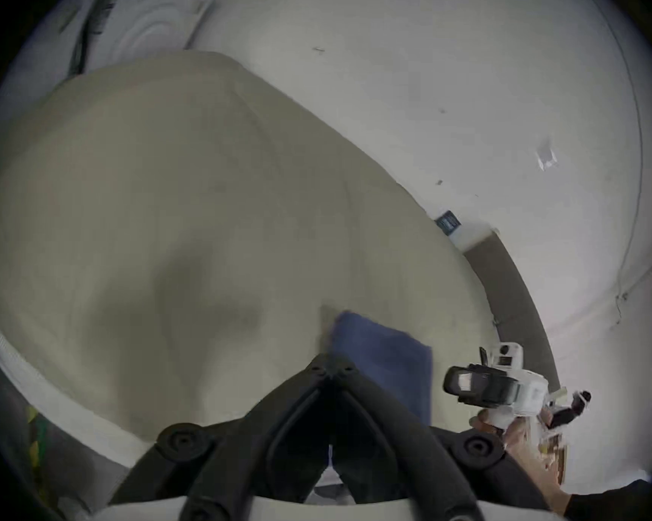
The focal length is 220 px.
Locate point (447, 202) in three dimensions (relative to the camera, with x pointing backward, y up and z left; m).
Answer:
(-1.216, 0.382, -0.778)

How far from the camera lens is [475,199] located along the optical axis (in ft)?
3.80

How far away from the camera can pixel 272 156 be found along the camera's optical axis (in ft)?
1.35

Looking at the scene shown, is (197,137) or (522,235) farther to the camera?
(522,235)

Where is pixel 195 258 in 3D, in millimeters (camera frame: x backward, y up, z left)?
(-211, 3, 145)

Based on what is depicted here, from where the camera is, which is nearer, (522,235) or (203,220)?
(203,220)

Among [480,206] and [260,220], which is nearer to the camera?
[260,220]

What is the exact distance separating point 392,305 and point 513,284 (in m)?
1.14

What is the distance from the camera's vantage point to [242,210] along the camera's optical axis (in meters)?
0.29

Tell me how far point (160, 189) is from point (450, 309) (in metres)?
0.80

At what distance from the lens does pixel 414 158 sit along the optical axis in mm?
1040

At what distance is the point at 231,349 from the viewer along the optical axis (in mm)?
189

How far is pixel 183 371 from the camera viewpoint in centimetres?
14.8

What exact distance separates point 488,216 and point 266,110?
1518 mm

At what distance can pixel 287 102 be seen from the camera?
0.72 metres

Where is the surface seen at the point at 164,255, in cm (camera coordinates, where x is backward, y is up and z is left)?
(-18.7, 0.7, 17.2)

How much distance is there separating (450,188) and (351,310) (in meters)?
1.21

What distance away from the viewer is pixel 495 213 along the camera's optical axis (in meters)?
1.21

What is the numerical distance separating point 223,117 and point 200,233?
1.076 feet

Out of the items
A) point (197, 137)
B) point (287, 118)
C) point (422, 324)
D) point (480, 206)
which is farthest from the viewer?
point (480, 206)

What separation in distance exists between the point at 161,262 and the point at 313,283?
201 mm

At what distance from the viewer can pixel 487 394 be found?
18.2 cm

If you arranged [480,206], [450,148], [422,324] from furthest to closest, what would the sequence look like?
1. [480,206]
2. [450,148]
3. [422,324]
